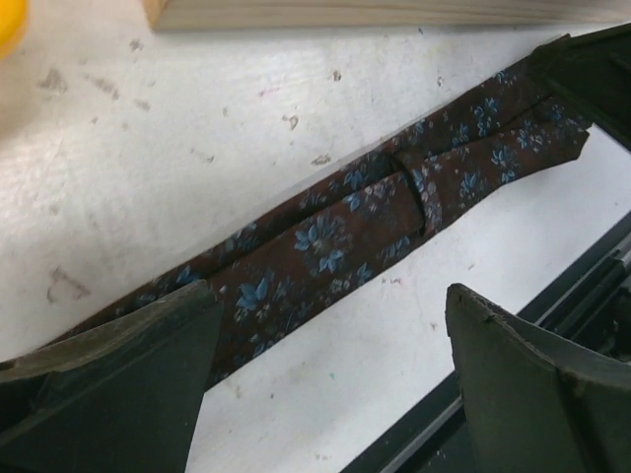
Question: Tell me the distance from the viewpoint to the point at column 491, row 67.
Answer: roughly 285 mm

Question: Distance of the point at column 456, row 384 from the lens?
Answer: roughly 277 mm

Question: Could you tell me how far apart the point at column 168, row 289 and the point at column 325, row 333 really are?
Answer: roughly 83 mm

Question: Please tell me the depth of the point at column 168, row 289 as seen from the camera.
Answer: roughly 174 mm

